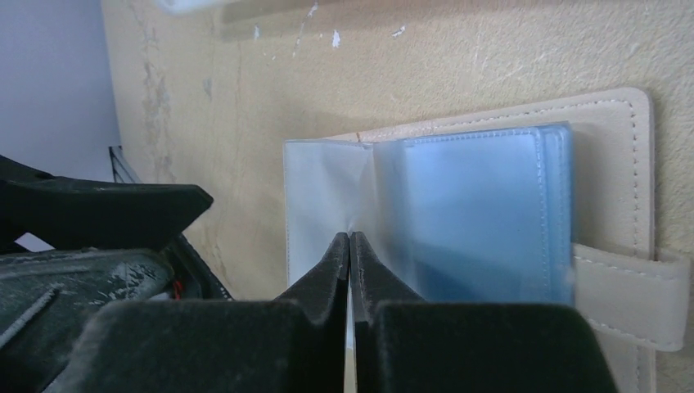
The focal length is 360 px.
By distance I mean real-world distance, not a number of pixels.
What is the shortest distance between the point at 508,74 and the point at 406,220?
2.47 inches

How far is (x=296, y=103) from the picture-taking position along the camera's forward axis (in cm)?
19.0

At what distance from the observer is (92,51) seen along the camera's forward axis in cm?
50.3

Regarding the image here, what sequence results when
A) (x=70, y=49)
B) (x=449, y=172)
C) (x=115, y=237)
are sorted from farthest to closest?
(x=70, y=49), (x=115, y=237), (x=449, y=172)

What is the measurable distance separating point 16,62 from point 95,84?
0.276 ft

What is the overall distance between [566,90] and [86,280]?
0.519ft

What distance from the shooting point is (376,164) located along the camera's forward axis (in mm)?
151

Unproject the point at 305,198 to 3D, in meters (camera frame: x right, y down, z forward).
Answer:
(-0.024, -0.002, 0.175)

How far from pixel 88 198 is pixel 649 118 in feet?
0.698

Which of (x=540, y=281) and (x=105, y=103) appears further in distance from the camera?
(x=105, y=103)

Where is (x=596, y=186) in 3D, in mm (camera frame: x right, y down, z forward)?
(67, -5, 97)

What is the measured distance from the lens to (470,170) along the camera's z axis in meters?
0.115

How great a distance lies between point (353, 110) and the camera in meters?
0.160

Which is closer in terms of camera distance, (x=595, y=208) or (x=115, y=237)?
(x=595, y=208)

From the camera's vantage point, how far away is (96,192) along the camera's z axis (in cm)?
16.4

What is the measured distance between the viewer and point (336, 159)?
15.7 cm

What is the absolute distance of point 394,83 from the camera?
0.140m

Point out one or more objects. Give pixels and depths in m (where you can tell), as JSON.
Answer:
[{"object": "tan card holder", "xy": [609, 110], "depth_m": 0.092}, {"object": "clear sleeve page", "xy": [319, 200]}, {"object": "blue pockets", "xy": [479, 213], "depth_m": 0.115}]
